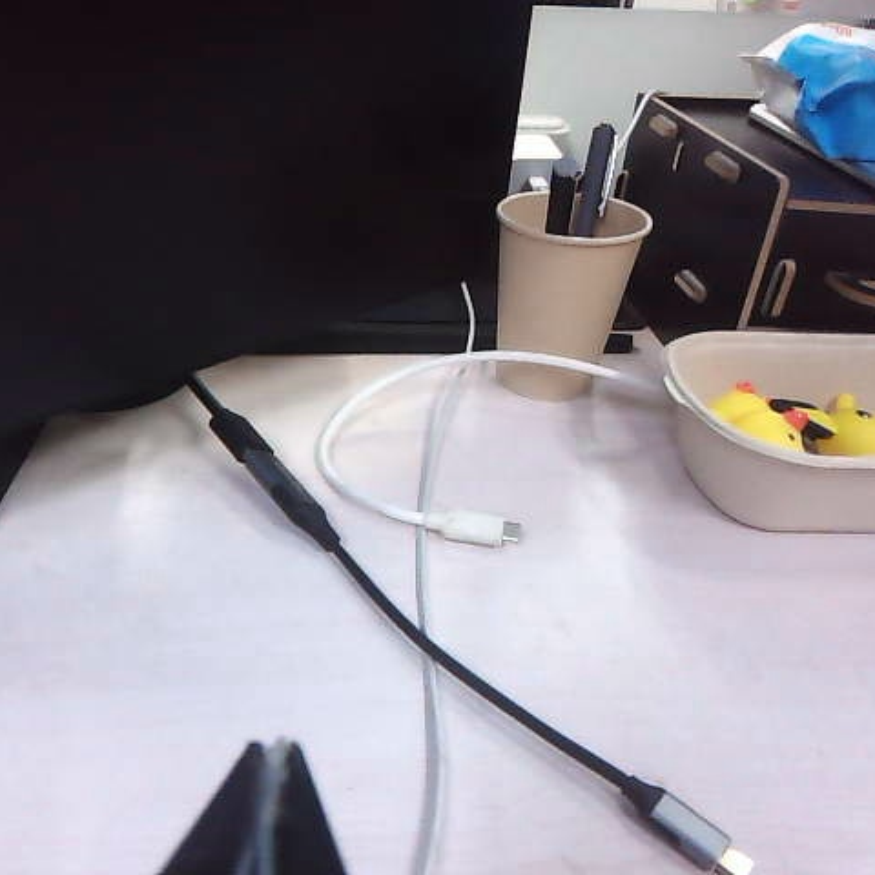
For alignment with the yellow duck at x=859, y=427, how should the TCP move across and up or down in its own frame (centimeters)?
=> It's 23.1 centimeters right and 9.7 centimeters down.
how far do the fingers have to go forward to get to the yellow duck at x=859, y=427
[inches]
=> Approx. 10.5 inches.
